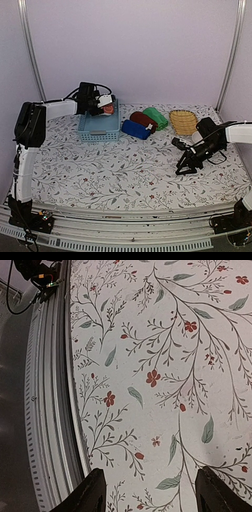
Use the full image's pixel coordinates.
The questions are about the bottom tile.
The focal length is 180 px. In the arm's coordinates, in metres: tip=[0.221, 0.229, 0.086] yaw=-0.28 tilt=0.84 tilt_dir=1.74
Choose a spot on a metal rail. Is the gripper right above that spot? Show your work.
Metal rail: pixel (43, 418)
Where the gripper would land: (185, 458)
Error right in the picture ≈ -0.250 m
Error up in the picture ≈ 0.051 m
Picture right, in the arm's axes = (cos(yaw), sin(yaw)) = (cos(-0.28), sin(-0.28)) = (0.961, -0.276)
Picture up, in the arm's axes = (-sin(yaw), cos(yaw)) = (0.276, 0.961)
Move = error right × picture right + error up × picture up = -0.250 × (0.961, -0.276) + 0.051 × (0.276, 0.961) = (-0.226, 0.118) m
Target = tip + move = (0.221, 0.229) + (-0.226, 0.118) = (-0.005, 0.347) m
Length of the move = √((-0.226)² + 0.118²) = 0.255 m
Lined up (within 0.02 m)? 0.255 ≥ 0.02, so no
